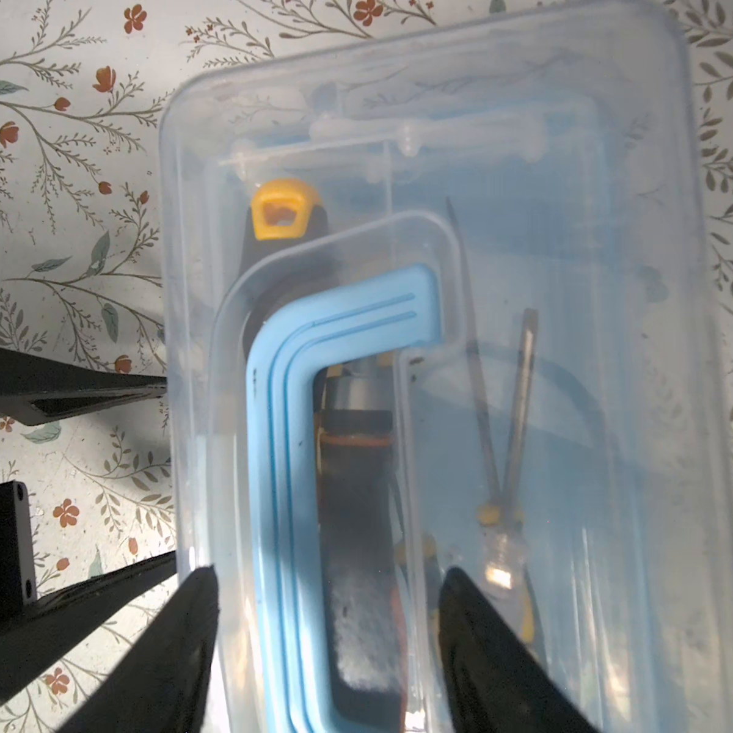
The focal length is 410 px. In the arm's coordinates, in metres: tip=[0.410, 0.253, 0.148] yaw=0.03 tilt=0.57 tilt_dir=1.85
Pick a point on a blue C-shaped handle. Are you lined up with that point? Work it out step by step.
Blue C-shaped handle: at (283, 444)
Where the gripper would land: (363, 475)
Gap right in the picture ≈ -0.013 m
Gap up in the picture ≈ 0.029 m
Picture right, in the arm's axes = (cos(yaw), sin(yaw)) = (cos(0.03), sin(0.03)) = (1.000, 0.030)
Picture up, in the arm's axes = (-sin(yaw), cos(yaw)) = (-0.030, 1.000)
Move = gap right · picture right + gap up · picture up = -0.013 · (1.000, 0.030) + 0.029 · (-0.030, 1.000) = (-0.014, 0.029) m
Goal = tip + move = (0.410, 0.253) + (-0.014, 0.029) = (0.396, 0.282) m
Distance to move = √((-0.014)² + 0.029²) = 0.032 m
Lined up (within 0.02 m)? 0.032 ≥ 0.02, so no
